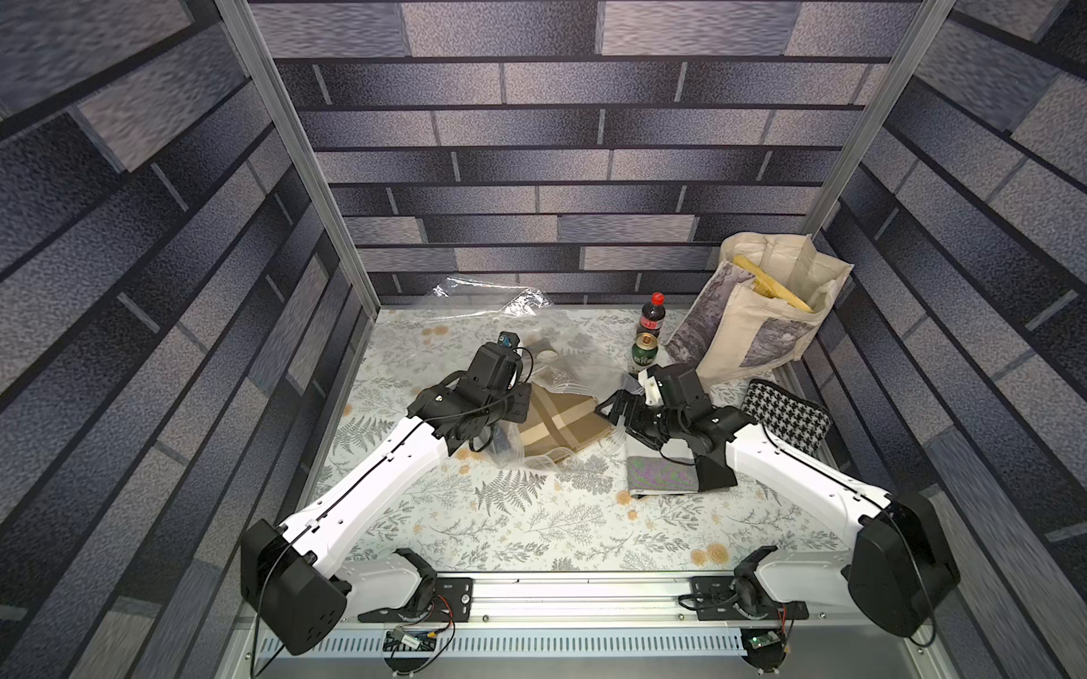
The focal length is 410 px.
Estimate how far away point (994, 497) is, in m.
0.63
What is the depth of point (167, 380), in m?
0.59
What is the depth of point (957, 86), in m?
0.68
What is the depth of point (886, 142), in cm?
83.0
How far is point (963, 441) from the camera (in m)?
0.67
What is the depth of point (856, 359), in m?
0.90
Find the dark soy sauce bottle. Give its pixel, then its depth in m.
(652, 318), 1.081 m
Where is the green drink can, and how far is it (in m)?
(645, 347), 1.005 m
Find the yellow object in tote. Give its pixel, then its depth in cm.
(761, 283), 93.3 cm
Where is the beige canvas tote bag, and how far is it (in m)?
(770, 292), 0.921 m
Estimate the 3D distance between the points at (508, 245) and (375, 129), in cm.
40.2
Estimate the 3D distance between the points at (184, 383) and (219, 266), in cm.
20.2
